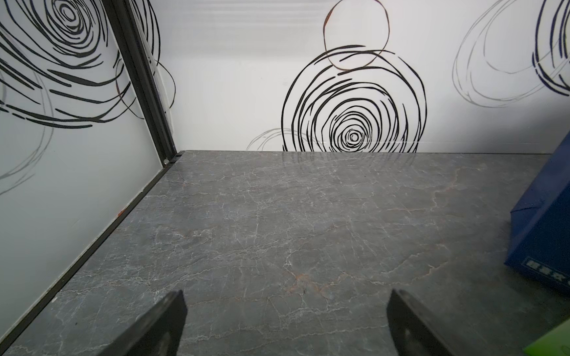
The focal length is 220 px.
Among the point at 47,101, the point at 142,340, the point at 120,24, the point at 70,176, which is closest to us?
the point at 142,340

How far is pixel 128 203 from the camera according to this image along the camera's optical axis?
1.355 ft

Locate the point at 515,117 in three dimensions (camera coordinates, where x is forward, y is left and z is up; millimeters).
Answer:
(459, -485, 120)

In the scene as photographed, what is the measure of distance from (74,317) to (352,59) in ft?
1.736

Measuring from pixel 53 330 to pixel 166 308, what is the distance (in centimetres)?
23.4

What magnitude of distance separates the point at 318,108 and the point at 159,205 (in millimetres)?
351

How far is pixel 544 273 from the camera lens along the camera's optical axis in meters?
0.220

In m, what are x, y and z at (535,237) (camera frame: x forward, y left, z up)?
(0.216, -0.246, -0.055)

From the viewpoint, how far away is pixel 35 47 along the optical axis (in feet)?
0.909

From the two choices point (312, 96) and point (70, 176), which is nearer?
point (70, 176)

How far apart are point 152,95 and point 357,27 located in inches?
16.45

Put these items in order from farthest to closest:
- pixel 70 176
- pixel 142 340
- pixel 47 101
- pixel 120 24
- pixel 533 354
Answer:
pixel 120 24 > pixel 70 176 > pixel 47 101 > pixel 533 354 > pixel 142 340

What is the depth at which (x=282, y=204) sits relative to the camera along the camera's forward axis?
34.1 centimetres

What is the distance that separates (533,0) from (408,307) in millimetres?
573

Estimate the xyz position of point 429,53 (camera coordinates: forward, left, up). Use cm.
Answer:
(41.6, -27.6, 22.2)

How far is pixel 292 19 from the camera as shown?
0.402 m

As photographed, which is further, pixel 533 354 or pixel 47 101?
pixel 47 101

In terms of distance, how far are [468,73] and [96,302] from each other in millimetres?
667

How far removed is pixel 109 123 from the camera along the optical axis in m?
0.381

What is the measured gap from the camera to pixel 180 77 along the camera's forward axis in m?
0.460

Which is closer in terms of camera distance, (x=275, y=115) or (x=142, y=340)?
(x=142, y=340)

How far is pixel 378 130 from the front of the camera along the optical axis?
492 millimetres

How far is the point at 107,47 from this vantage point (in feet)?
1.240
